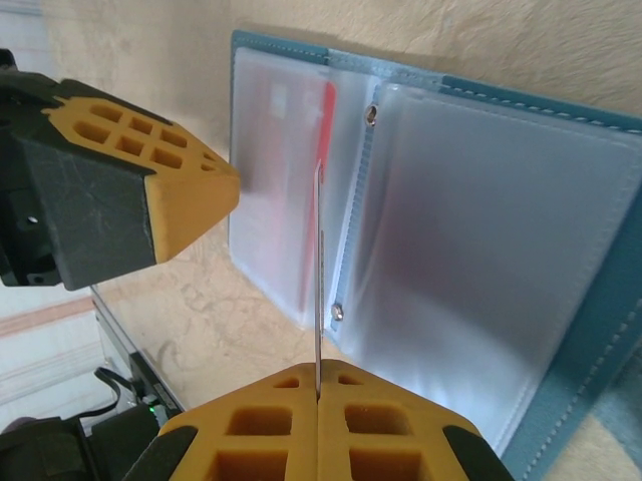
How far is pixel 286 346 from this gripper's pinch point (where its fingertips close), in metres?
0.102

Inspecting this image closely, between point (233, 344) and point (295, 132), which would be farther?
point (233, 344)

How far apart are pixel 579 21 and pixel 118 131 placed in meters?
0.132

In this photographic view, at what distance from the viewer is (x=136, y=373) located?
17.61 inches

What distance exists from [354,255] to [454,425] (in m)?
0.077

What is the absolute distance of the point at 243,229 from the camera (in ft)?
0.645

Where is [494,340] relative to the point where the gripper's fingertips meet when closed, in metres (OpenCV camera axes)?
(0.046, -0.007, 0.011)

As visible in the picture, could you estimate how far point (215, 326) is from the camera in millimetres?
258

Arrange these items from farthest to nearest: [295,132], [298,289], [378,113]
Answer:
[298,289], [295,132], [378,113]

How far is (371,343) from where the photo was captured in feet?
0.463

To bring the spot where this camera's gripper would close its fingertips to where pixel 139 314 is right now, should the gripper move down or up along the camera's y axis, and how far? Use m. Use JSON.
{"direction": "down", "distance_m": 0.046}

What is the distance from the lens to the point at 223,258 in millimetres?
224

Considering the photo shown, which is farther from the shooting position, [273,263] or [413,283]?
[273,263]

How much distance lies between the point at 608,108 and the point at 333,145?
0.077m

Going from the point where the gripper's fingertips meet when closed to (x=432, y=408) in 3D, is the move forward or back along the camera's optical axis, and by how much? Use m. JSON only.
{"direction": "back", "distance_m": 0.025}

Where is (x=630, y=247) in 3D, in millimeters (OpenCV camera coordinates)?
(62, 2, 77)

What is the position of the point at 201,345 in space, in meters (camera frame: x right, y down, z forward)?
(-0.086, 0.078, 0.287)

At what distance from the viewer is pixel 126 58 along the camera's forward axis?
0.270 m

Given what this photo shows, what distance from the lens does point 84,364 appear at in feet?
2.107

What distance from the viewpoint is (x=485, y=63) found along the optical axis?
0.092 metres

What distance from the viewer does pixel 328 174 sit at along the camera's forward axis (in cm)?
13.8

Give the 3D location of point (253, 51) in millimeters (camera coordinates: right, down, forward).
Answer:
(-26, -75, 158)

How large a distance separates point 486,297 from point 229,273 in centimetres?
15.2

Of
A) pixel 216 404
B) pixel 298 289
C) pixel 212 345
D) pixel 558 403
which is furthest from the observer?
pixel 212 345

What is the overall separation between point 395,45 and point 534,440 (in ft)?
0.366

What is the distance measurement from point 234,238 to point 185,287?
9.9 centimetres

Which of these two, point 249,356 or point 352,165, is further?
point 249,356
